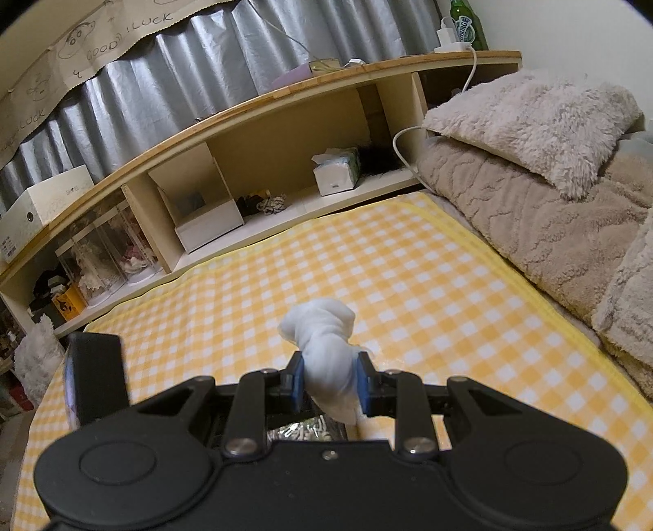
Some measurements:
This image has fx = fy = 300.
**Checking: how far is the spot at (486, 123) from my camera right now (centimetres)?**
Approximately 40.4 centimetres.

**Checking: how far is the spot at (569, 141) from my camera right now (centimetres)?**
Approximately 29.4 centimetres.

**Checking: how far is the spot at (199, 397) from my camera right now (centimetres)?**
Approximately 7.4 centimetres.

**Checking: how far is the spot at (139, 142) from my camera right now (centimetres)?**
Approximately 72.8 centimetres.

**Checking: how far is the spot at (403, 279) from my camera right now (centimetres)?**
Approximately 44.3 centimetres.

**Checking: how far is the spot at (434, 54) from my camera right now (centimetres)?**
Approximately 51.3 centimetres.

